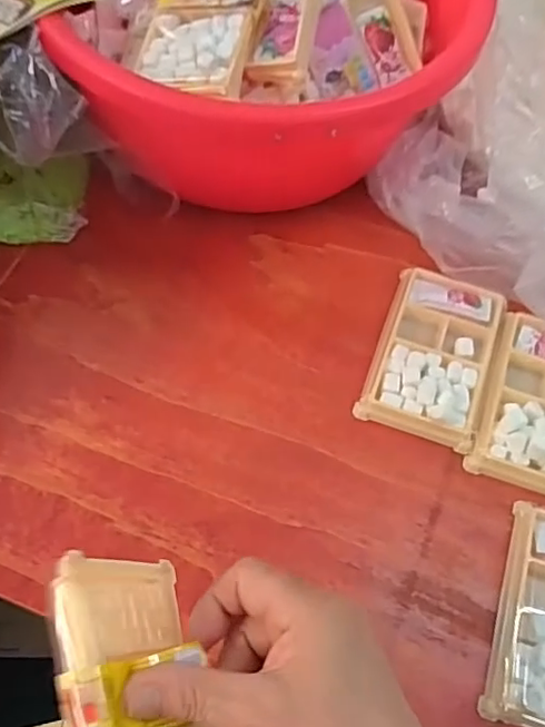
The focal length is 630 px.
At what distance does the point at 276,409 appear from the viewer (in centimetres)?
43.4

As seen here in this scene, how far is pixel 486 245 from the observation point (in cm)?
50.4

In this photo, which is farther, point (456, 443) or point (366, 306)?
point (366, 306)

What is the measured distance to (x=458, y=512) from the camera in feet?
1.318

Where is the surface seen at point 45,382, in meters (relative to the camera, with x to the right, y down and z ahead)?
(-0.156, 0.014, 0.425)

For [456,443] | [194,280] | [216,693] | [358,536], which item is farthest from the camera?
[194,280]

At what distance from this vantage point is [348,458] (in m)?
0.419

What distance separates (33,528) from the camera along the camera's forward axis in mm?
364

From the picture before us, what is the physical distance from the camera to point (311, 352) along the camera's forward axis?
0.463 metres

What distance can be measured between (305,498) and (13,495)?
0.186m

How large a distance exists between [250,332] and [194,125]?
0.143 m

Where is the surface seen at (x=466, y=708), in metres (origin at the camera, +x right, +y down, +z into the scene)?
(0.111, 0.195, 0.332)

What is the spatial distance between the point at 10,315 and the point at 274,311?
19.0cm

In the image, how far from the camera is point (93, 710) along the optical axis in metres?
0.200

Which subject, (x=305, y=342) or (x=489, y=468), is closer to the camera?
(x=489, y=468)

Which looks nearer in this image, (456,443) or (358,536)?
(358,536)

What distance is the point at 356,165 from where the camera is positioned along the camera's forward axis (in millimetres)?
526

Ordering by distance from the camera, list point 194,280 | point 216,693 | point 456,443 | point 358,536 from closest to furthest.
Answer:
point 216,693 → point 358,536 → point 456,443 → point 194,280

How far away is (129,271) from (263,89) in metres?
0.149

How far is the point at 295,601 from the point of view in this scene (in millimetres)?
227

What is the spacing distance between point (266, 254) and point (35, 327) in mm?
181

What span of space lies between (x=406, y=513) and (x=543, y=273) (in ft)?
0.602

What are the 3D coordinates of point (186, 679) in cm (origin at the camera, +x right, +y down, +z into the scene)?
(-3.2, 11.7, 21.2)
